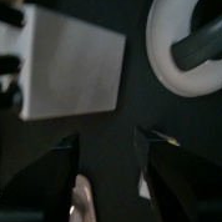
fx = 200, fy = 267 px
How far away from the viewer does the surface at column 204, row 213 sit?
I'd say 0.072 m.
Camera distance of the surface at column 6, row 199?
The depth is 0.070 m.
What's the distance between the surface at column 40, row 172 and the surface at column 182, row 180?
I'd say 0.061 m.
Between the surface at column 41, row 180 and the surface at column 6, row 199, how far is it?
~0.015 m
